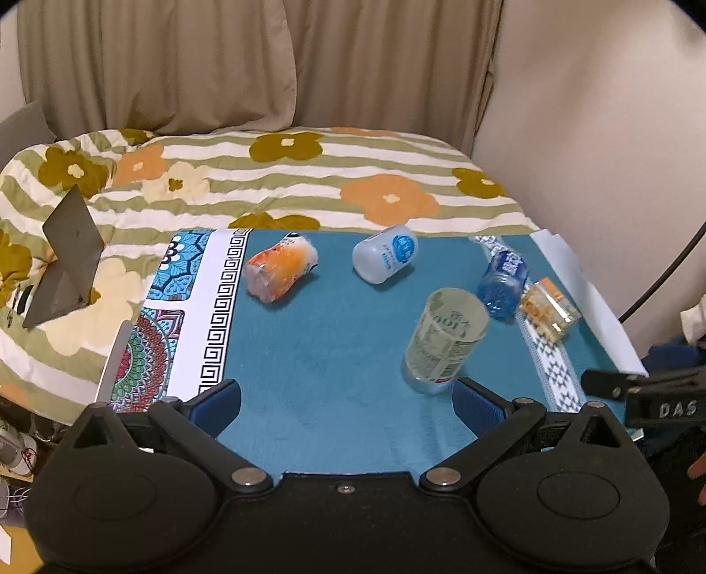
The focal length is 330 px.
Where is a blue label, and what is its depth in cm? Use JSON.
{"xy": [403, 249], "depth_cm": 40.7}
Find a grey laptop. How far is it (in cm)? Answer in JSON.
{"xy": [66, 261], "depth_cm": 48.4}
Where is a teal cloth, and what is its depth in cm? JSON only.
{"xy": [331, 353], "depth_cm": 35.8}
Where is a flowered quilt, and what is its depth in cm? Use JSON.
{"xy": [309, 181], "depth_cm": 91.2}
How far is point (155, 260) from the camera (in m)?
0.654
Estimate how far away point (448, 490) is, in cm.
5.6
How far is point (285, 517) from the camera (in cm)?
5.0
